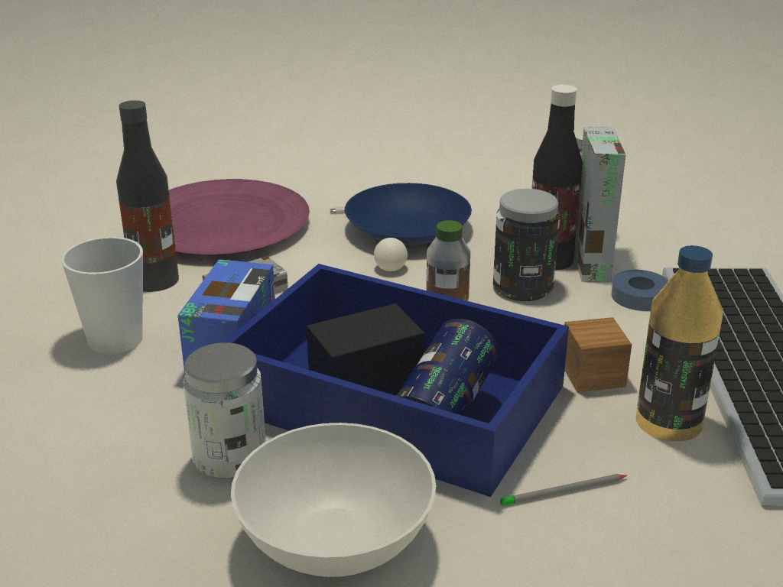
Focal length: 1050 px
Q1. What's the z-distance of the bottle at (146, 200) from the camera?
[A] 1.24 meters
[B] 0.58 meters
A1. [A] 1.24 meters

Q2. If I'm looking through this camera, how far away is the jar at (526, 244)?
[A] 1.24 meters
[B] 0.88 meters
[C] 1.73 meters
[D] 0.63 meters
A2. [A] 1.24 meters

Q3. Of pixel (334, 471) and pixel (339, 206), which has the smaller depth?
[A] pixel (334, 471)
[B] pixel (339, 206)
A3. [A] pixel (334, 471)

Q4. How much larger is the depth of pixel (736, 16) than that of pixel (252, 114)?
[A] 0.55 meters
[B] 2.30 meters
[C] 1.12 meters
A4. [A] 0.55 meters

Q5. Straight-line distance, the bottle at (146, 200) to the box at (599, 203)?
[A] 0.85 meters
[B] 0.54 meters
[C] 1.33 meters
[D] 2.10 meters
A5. [B] 0.54 meters

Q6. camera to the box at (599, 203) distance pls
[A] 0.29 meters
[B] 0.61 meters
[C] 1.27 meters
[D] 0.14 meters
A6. [C] 1.27 meters

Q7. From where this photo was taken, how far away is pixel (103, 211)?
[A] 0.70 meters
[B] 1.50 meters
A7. [B] 1.50 meters

